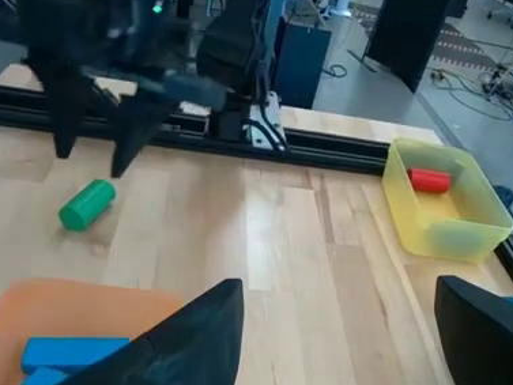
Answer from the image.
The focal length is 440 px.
(1) width of the yellow bin at pixel (453, 223) less than 7 cm?
1) Yes
2) No
Solution: 2) No
(2) If the blue block at pixel (61, 353) were slid to the yellow bin at pixel (453, 223), which way would it move in the image, down or up?
1) down
2) up
Solution: 2) up
(3) If the yellow bin at pixel (453, 223) stays put, does the blue block at pixel (61, 353) need a nudge closer to the camera or farther from the camera to meet it?
1) farther
2) closer
Solution: 1) farther
(4) which way does the yellow bin at pixel (453, 223) need to move to get to the blue block at pixel (61, 353)? left or right?
1) left
2) right
Solution: 1) left
